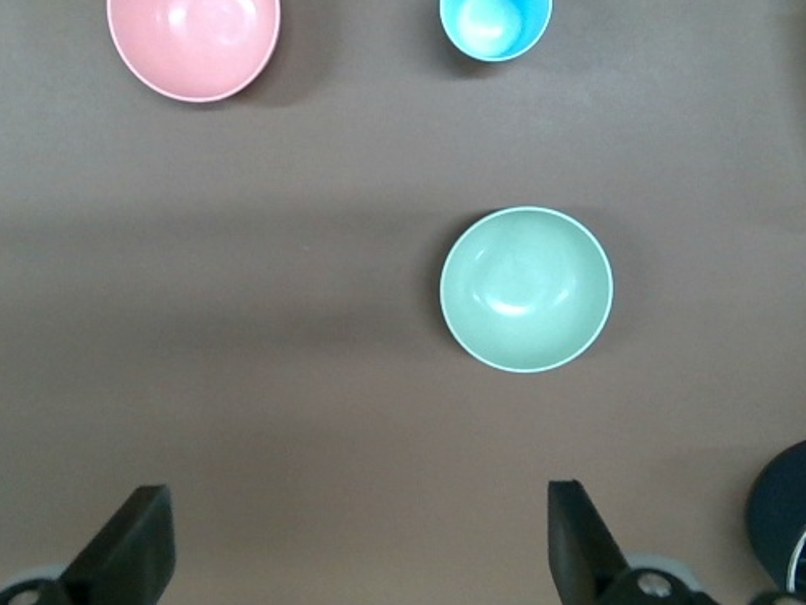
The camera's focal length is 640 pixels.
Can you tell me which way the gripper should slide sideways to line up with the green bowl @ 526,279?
right
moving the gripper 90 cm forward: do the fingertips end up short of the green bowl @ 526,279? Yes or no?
no
